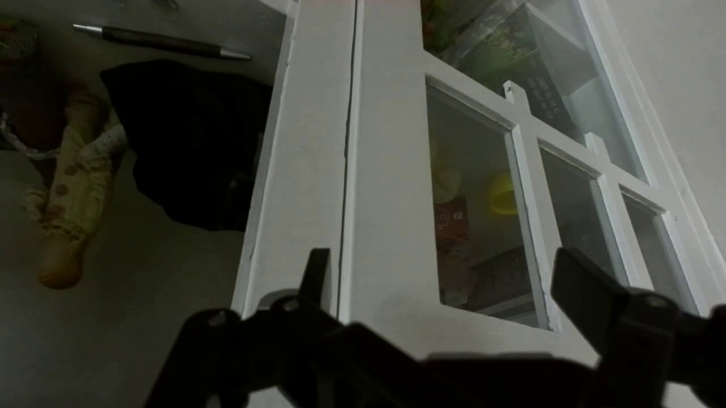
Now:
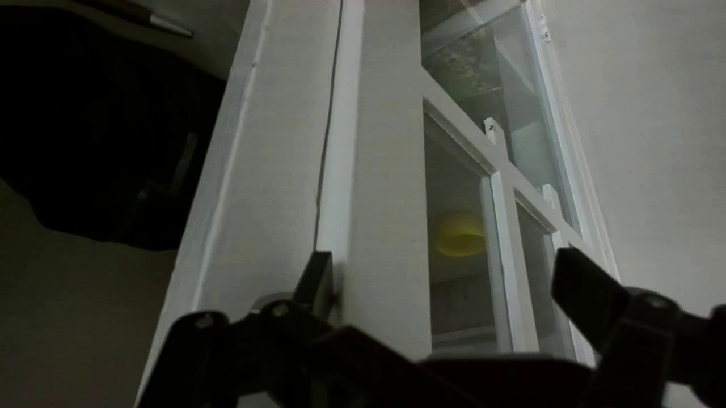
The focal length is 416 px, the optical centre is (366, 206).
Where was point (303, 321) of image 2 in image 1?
on the gripper
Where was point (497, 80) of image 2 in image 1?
[531, 43]
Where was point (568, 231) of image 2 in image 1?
[621, 173]
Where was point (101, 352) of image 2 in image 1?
hidden
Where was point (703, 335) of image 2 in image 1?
on the gripper
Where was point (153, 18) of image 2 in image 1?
[222, 51]
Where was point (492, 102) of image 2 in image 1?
[531, 66]
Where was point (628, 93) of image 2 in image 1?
[690, 27]
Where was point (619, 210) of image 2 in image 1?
[695, 149]
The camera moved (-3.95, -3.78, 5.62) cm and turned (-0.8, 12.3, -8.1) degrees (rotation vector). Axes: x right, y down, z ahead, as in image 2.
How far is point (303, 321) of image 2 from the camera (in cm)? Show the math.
Match in image 1: it moves with the camera, so can't triangulate
Depth by eye ≈ 10.7 cm
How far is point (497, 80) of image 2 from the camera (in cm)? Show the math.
Match in image 1: (531, 43)
Lens distortion: small
Without the rotation = (531, 43) rotated by (0.8, -12.3, 8.1) degrees = (455, 64)
Disparity in x = 455 − 497 = -42 px
Pixels from centre = 455 − 366 = 89 px
Depth = (focal length × move right − pixels from centre × move ahead) ÷ disparity = (416 × (-3.95) − 89 × 5.62) ÷ (-42) = (-1643.2 − 500.18) ÷ (-42) = -2143.38 ÷ (-42) = 51.0 cm
